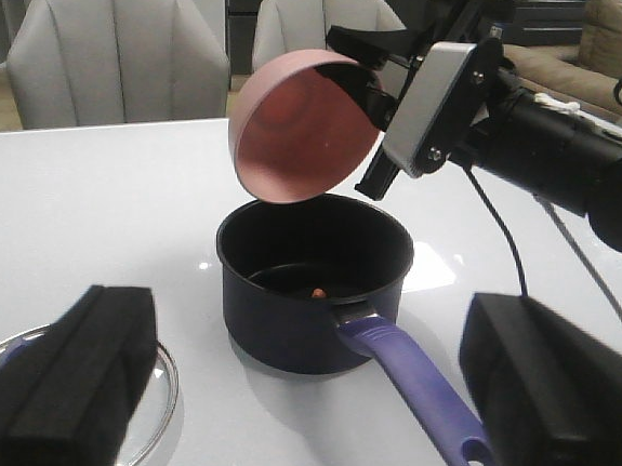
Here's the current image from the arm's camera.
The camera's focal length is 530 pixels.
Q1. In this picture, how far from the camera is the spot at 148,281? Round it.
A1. 53 centimeters.

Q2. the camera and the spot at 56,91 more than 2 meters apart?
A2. No.

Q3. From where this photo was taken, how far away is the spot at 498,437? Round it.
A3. 9 centimeters.

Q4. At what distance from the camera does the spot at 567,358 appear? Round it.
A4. 9 centimeters.

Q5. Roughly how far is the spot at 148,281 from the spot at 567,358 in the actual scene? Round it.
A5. 49 centimeters.

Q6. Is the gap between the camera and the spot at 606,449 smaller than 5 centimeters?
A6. No.

